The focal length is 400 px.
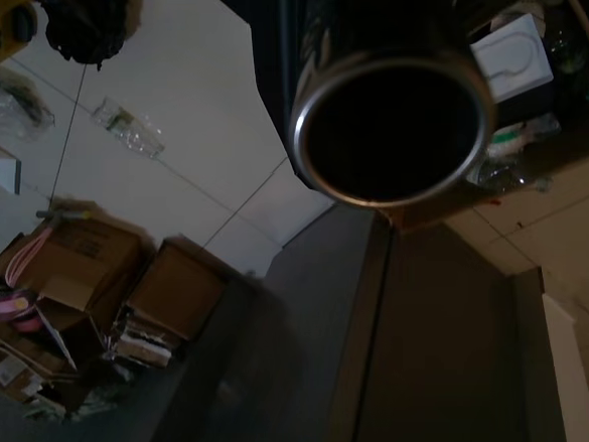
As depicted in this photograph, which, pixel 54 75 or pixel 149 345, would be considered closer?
pixel 54 75

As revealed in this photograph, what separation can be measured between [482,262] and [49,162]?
53.99 inches

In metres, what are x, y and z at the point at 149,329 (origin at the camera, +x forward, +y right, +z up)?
(1.277, -0.469, -0.353)

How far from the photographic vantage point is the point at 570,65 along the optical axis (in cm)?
63.7

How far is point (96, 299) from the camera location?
1.30m

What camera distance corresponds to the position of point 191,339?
4.280 feet

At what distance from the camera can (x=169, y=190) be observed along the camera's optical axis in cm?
125.7

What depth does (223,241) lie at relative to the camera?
4.450 ft

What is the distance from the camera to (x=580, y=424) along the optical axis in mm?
817

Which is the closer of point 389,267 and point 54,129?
point 389,267

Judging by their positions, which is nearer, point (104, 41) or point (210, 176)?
point (104, 41)

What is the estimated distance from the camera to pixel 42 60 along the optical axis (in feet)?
3.43

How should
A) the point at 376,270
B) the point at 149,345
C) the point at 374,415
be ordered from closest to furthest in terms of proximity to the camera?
1. the point at 374,415
2. the point at 376,270
3. the point at 149,345

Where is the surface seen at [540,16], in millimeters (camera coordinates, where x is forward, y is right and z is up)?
(604, 372, 309)

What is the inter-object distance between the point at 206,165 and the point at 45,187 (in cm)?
69.9

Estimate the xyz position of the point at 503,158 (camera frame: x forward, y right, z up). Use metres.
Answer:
(0.721, 0.380, 0.113)

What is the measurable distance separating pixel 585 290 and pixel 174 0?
4.062 feet

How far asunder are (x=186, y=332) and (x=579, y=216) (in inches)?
45.25

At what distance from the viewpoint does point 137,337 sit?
1.28 m

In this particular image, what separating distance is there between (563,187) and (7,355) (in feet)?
5.64

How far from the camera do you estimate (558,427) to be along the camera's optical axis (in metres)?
0.79

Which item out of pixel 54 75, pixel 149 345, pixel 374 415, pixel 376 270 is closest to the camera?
pixel 374 415

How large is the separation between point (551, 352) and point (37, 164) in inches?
62.85
